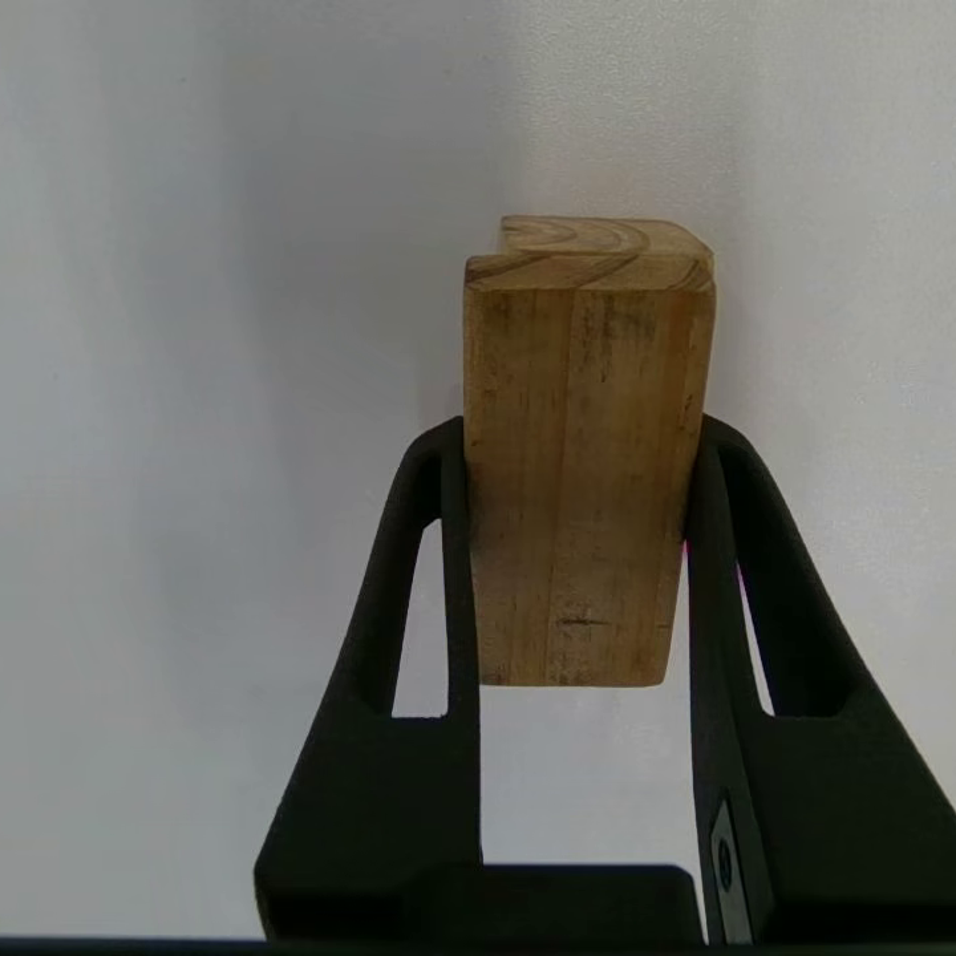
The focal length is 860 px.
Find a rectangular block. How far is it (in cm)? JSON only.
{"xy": [587, 320], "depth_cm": 12.5}
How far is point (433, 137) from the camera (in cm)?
16.2
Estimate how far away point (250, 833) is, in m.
0.227
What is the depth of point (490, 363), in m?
0.129
